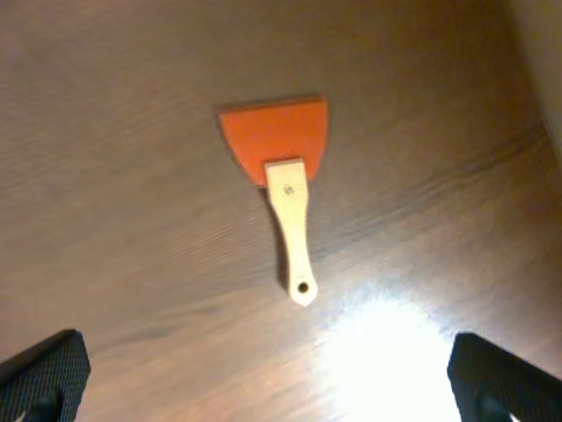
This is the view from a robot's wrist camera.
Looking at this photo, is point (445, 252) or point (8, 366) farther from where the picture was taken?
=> It's point (445, 252).
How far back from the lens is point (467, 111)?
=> It's roughly 37.9 cm from the lens.
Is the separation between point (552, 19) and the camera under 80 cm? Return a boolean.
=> True
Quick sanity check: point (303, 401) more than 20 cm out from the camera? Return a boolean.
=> True
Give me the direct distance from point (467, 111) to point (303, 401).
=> ~32.5 cm
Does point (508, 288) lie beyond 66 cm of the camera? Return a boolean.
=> False
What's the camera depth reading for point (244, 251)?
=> Estimated at 34.9 cm.
